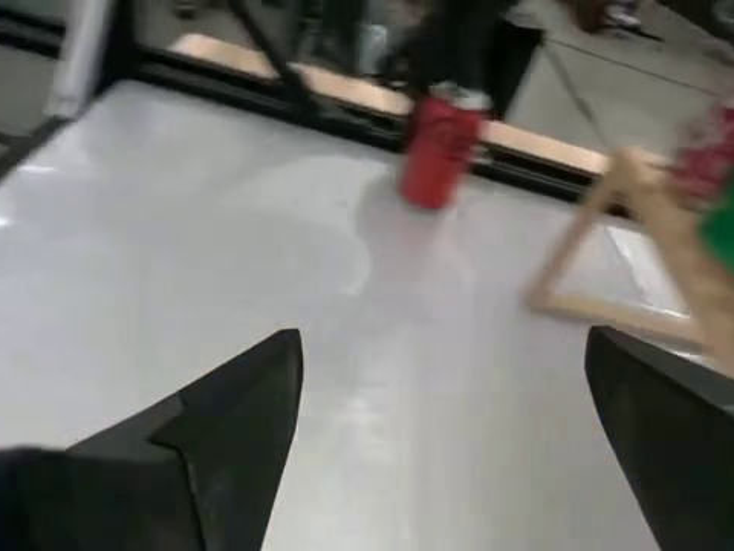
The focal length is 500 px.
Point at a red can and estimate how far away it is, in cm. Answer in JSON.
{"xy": [451, 115], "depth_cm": 46.5}
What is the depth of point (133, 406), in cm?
29.8
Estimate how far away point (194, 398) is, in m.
0.072
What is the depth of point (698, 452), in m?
0.073
